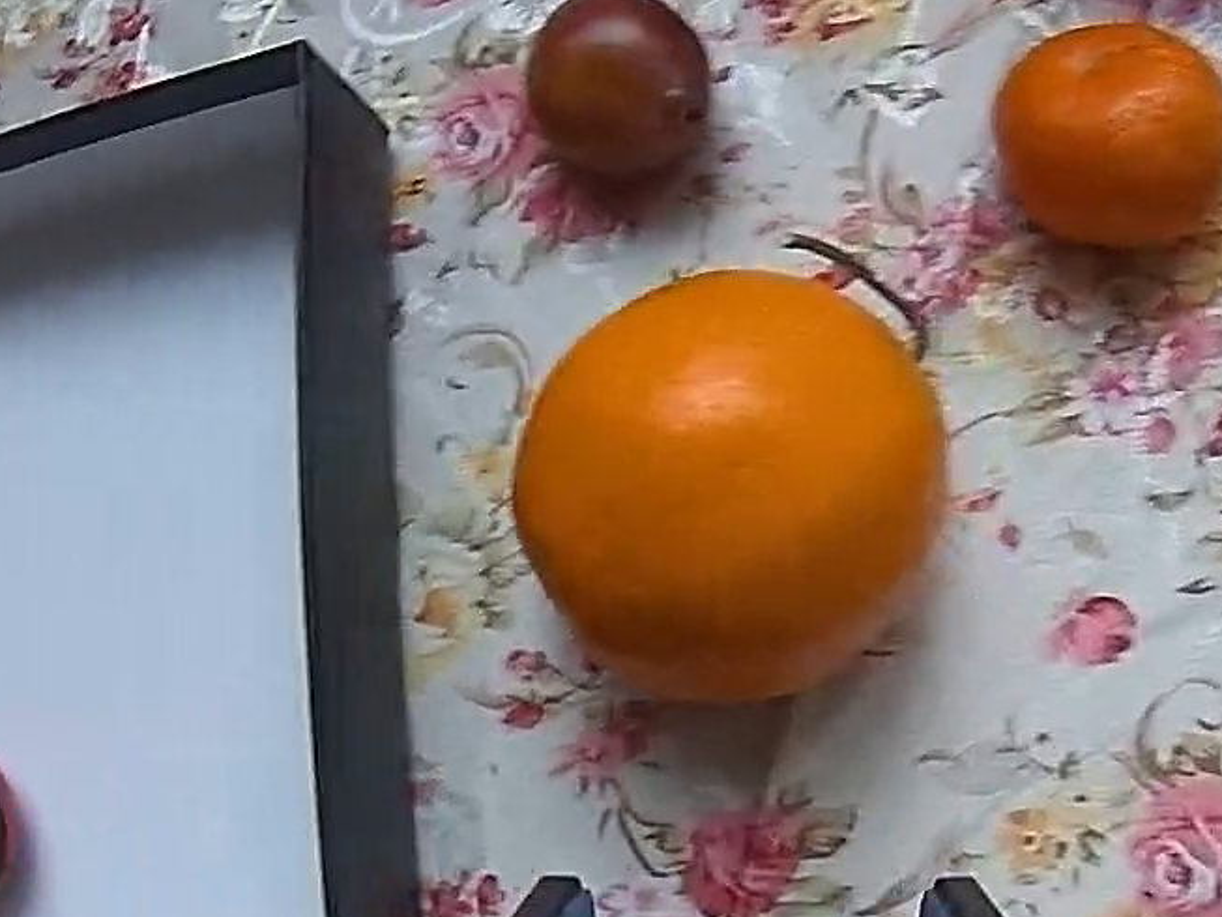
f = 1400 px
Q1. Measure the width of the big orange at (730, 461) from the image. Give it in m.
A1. Measured across, the big orange at (730, 461) comes to 0.064 m.

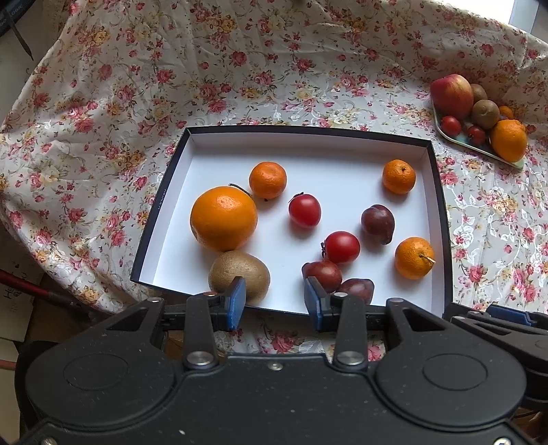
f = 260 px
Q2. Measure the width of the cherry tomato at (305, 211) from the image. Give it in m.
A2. Measured across, the cherry tomato at (305, 211) comes to 0.033 m.

